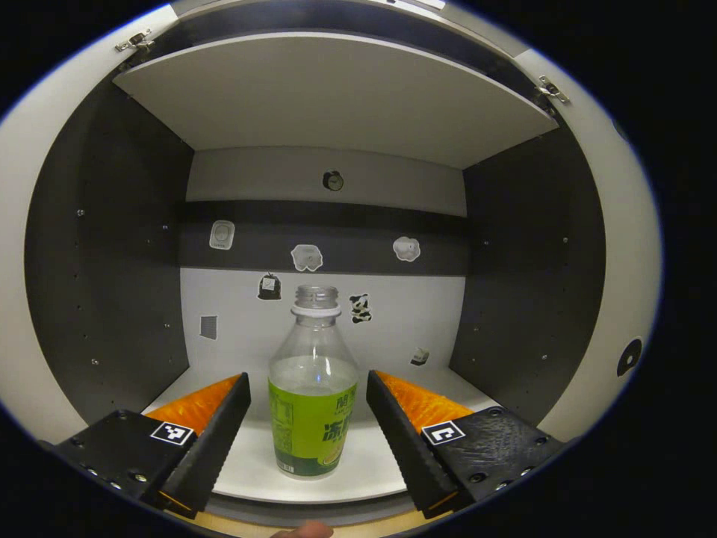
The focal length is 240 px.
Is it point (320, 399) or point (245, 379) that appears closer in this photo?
point (320, 399)

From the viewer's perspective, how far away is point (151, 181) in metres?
0.182

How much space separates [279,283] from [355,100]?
28.8cm

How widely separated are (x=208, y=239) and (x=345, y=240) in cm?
19.8

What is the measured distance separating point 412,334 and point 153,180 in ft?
1.493

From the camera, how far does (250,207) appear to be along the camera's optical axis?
29.9cm

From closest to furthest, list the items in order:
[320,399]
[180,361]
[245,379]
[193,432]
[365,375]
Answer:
[193,432]
[320,399]
[245,379]
[180,361]
[365,375]

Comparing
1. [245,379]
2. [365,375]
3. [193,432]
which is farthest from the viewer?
[365,375]

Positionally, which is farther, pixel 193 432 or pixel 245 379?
pixel 245 379

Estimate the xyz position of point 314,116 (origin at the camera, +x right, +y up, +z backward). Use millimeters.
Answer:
(-43, 214, -234)

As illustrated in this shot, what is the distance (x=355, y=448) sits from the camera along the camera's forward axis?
187 millimetres

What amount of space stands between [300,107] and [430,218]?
264mm

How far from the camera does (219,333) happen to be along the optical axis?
12.03 inches

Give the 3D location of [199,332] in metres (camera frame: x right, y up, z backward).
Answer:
(-0.242, -0.114, -0.297)

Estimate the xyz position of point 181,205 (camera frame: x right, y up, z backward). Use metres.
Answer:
(-0.254, 0.110, -0.269)

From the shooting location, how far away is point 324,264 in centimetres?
33.4

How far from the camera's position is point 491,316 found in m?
0.321

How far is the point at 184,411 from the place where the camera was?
0.077m

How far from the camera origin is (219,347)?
12.09 inches

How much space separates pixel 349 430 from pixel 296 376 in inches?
7.23

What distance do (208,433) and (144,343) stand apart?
0.728 feet

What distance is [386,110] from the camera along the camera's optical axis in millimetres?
225

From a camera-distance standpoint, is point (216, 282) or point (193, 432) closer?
point (193, 432)
